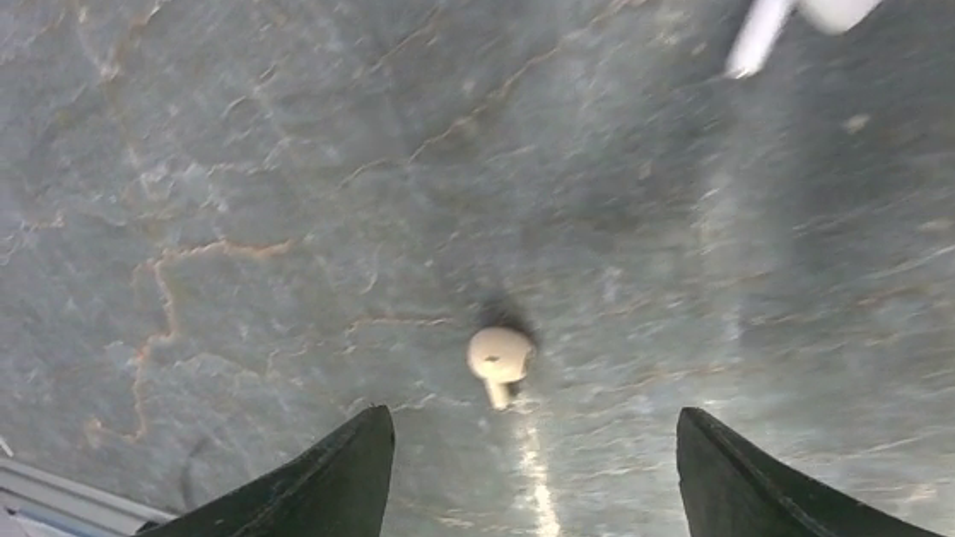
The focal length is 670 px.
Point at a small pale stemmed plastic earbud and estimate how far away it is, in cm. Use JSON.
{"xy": [499, 351], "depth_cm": 18.9}
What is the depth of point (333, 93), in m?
0.176
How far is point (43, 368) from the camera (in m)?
0.354
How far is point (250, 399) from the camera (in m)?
0.279
